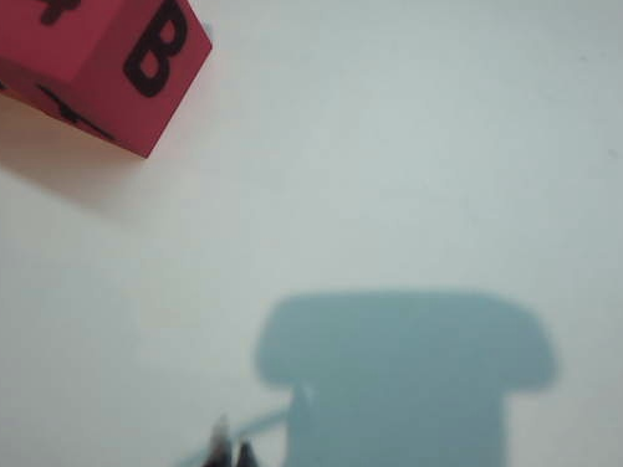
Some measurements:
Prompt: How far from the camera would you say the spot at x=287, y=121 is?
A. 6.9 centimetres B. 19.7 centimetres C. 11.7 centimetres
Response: B

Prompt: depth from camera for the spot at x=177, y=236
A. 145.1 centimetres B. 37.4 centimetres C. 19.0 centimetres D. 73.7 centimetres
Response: C

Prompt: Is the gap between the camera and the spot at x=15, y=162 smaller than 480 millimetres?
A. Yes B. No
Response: A

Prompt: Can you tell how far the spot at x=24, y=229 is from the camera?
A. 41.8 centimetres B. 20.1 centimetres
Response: B

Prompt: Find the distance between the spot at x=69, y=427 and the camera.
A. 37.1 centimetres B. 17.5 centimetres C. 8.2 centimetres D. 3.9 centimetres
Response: B

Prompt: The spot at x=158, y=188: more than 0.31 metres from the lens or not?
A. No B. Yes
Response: A

